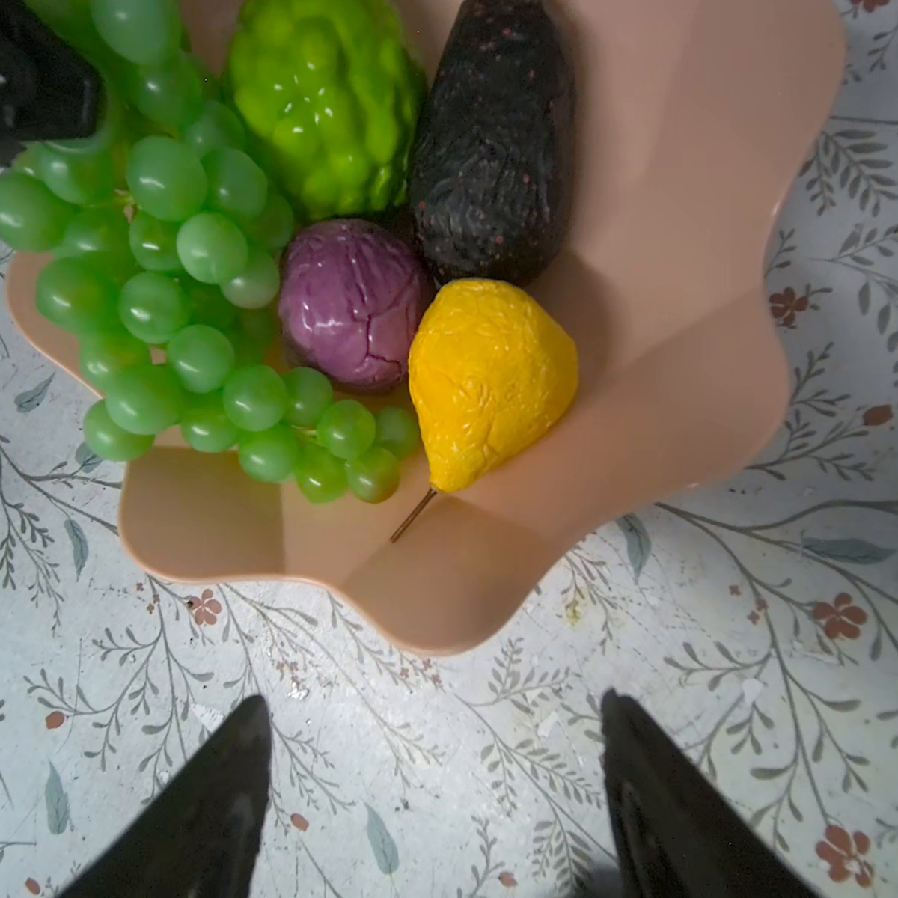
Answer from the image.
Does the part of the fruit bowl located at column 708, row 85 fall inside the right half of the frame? yes
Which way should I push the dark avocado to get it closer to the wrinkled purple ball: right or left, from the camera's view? left
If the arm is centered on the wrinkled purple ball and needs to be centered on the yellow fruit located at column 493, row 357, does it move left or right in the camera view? right
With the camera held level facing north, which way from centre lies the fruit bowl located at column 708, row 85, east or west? east
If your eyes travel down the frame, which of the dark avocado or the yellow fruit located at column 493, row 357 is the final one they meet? the yellow fruit
